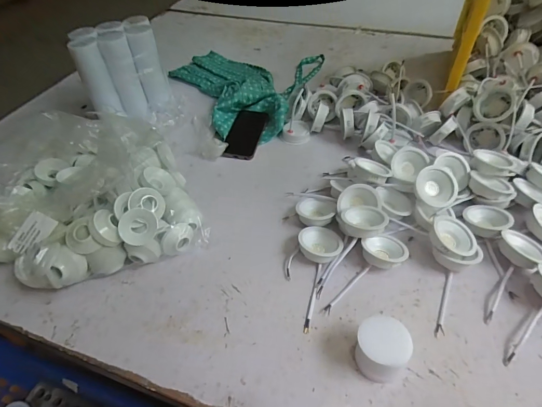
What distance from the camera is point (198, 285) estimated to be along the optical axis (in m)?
0.54

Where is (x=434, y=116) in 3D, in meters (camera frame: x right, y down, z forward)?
(0.347, -0.185, 0.724)

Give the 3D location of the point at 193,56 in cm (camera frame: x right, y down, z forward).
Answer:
(-23.8, -45.5, 105.4)

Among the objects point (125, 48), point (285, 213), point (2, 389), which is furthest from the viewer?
point (2, 389)

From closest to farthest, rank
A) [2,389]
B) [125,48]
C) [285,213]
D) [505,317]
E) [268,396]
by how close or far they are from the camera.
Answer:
[268,396]
[505,317]
[285,213]
[125,48]
[2,389]

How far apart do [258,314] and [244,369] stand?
0.08m

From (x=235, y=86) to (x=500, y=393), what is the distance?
781mm

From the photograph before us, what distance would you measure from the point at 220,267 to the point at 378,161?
0.37 meters

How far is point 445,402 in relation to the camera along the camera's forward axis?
41.3cm

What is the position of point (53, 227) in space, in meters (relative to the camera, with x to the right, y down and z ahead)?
(-0.346, 0.038, 0.542)

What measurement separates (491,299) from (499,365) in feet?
0.31

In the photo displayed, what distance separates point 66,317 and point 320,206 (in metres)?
0.44

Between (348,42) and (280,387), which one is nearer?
(280,387)

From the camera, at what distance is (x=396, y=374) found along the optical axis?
1.436 ft

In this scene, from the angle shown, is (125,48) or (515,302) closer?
(515,302)

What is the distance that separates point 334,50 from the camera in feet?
3.62

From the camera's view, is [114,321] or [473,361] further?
[114,321]

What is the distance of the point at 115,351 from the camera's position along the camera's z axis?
0.47 meters

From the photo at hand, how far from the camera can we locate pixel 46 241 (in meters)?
0.53

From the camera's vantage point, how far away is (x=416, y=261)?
0.56 metres

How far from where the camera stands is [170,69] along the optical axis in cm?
99.3

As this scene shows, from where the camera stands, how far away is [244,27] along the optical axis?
1.21 meters

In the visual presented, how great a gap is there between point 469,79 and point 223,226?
2.128 ft
